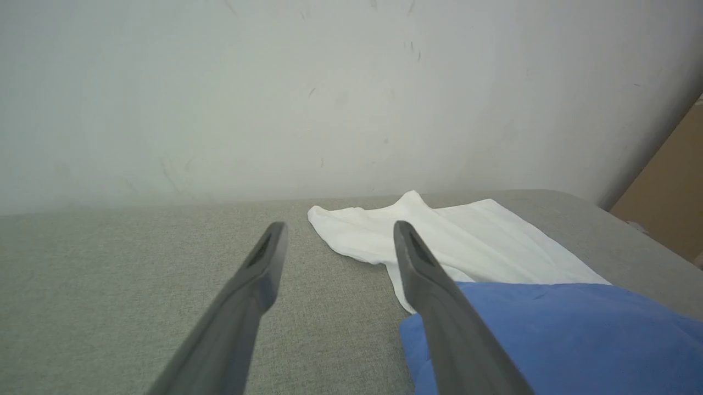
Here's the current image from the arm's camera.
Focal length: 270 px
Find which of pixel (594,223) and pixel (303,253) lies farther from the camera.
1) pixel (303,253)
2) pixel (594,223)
2

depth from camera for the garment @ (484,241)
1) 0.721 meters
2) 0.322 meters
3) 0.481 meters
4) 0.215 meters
2

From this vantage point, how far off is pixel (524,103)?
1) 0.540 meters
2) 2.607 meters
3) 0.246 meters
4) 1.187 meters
1

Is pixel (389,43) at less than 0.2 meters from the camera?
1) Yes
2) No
2

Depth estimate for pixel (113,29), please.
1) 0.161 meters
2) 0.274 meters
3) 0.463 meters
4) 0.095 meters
2

